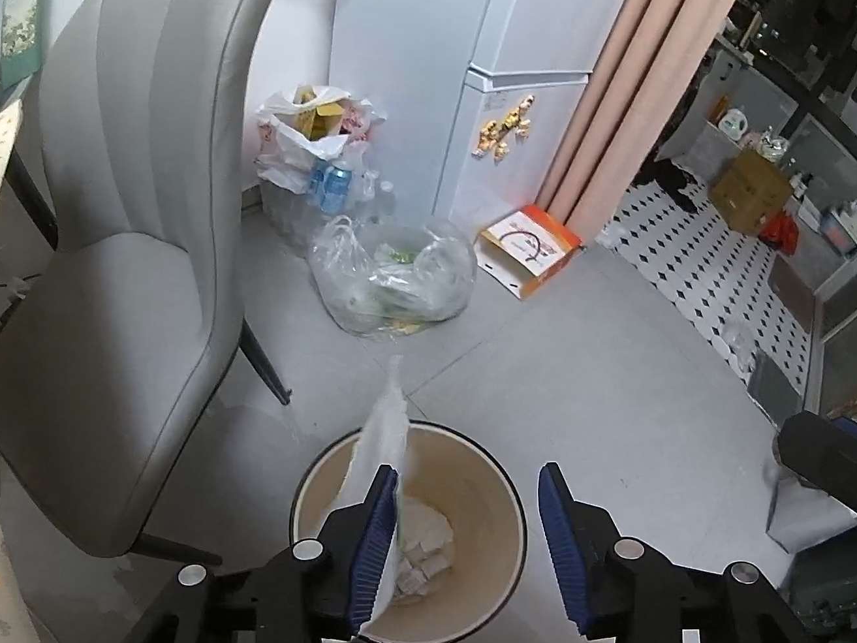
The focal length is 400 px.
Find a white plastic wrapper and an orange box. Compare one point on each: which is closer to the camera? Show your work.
White plastic wrapper: at (388, 278), depth: about 82.0 cm
Orange box: at (523, 249), depth: about 106.8 cm
Comparison: 82.0 < 106.8
Closer: white plastic wrapper
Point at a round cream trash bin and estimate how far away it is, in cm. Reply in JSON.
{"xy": [457, 478], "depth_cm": 50.4}
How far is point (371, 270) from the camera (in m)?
0.813
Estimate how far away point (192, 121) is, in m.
0.225
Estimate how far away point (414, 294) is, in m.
0.828
